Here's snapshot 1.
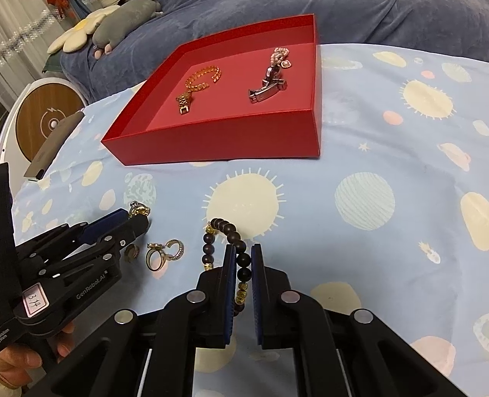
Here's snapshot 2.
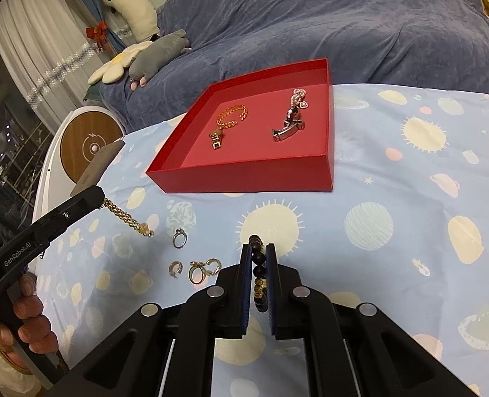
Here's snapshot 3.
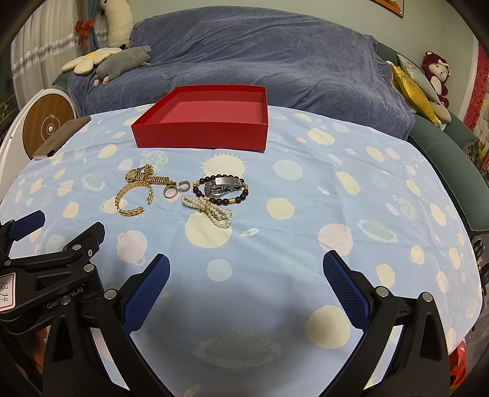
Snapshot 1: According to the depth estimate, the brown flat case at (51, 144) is 44.3 centimeters from the camera.
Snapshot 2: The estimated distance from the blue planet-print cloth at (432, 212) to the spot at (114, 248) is 41.3 centimeters.
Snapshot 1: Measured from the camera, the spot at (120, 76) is 88.3 centimeters away.
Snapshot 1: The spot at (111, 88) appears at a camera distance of 94.2 centimeters.
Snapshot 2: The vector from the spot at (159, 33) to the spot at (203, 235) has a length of 183.7 centimeters.
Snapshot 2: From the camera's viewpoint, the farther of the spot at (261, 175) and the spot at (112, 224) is the spot at (112, 224).
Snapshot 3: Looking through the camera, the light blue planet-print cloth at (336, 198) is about 24.6 centimeters away.
